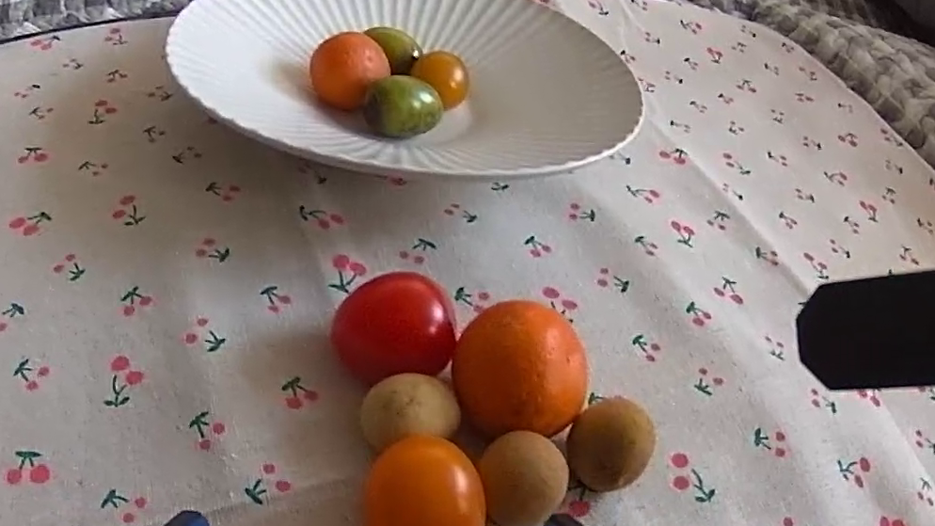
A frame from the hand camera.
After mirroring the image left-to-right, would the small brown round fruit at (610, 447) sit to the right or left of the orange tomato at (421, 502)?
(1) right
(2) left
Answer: 2
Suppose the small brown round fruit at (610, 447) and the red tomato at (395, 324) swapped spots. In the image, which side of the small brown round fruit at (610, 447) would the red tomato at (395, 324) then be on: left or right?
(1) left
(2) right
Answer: 2
